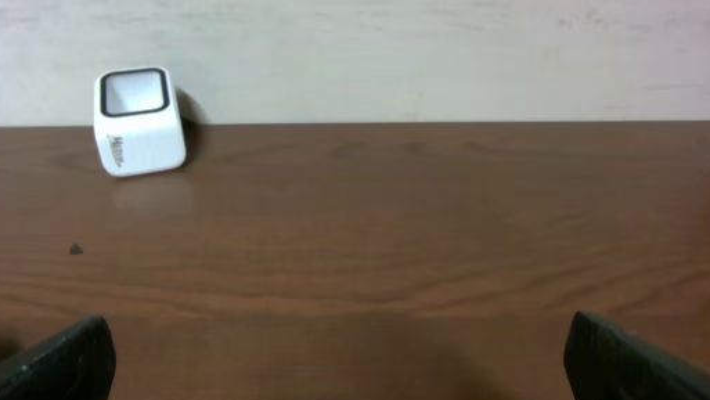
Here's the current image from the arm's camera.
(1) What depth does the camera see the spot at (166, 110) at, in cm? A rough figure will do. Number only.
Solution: 48
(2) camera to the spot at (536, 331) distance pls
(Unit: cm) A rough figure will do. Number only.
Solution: 31
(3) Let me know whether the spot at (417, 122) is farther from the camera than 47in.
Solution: no
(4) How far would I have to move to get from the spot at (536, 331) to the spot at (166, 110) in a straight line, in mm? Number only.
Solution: 414
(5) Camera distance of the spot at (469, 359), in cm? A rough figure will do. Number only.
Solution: 29
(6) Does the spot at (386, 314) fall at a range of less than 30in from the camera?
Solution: yes
